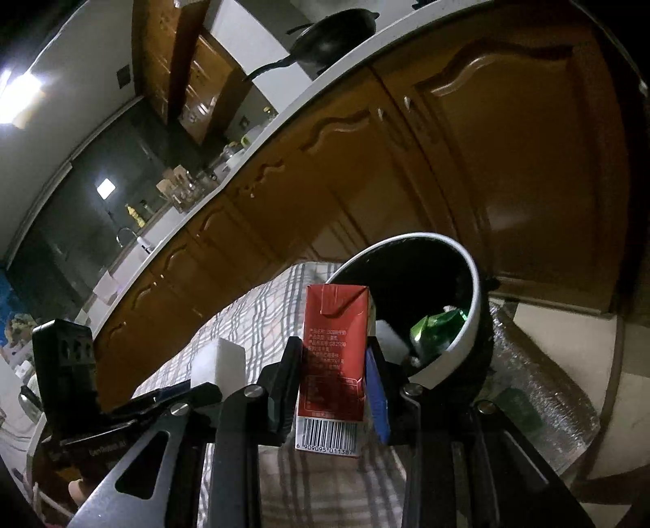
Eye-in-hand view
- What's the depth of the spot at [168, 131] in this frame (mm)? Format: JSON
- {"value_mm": 1654}
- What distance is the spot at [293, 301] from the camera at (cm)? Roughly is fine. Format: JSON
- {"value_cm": 38}
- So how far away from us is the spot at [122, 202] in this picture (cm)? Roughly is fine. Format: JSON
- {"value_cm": 153}
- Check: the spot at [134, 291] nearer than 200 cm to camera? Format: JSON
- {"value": true}
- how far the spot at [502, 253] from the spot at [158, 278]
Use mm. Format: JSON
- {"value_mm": 1690}
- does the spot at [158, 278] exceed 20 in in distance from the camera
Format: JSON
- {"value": true}
